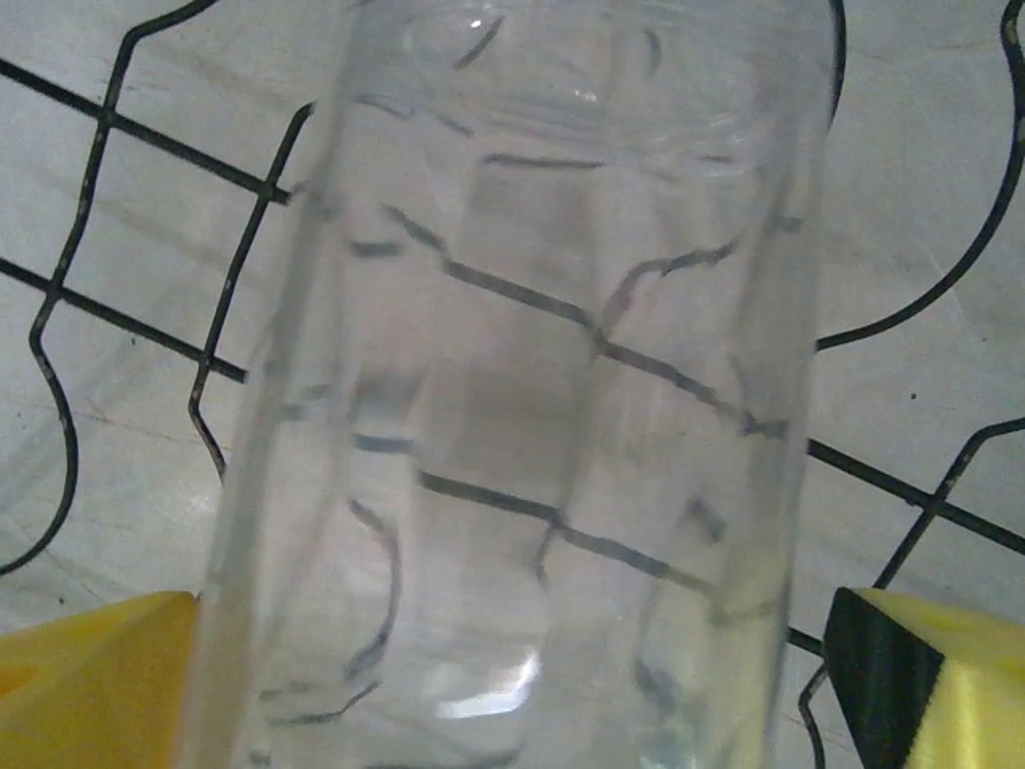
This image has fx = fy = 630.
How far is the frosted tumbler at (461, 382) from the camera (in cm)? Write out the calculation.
True size ≈ 13.0 cm
Edge pixels: (252, 367), (806, 407)
Size in the image = √((806 − 252)² + (407 − 367)²) = 555 px
Distance = focal length × true size ÷ size in the image = 630 × 13.0 ÷ 555 = 14.8 cm
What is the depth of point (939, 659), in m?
0.070
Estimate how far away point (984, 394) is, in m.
0.138
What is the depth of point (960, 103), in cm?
12.9
